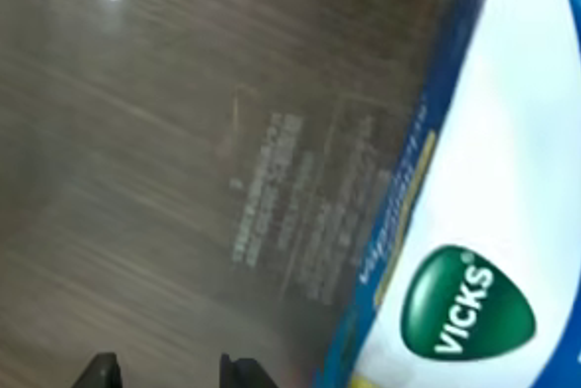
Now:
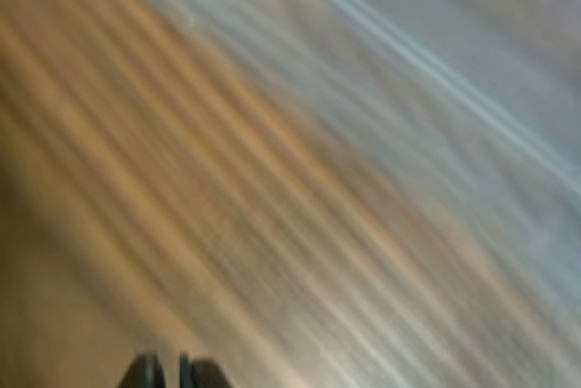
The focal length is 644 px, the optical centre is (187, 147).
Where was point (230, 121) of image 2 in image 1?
out of view
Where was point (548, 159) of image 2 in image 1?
out of view
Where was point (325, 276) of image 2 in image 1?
out of view
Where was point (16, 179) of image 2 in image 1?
out of view
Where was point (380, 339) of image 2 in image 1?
out of view
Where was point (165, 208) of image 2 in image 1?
out of view
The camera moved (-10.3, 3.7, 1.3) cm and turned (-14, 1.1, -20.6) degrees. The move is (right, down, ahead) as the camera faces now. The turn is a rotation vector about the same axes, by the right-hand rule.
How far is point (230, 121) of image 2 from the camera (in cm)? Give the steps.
Match in image 1: out of view, so can't triangulate
Depth ≈ 18.4 cm
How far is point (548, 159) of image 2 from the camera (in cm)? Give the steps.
Match in image 1: out of view, so can't triangulate
Depth ≈ 15.9 cm
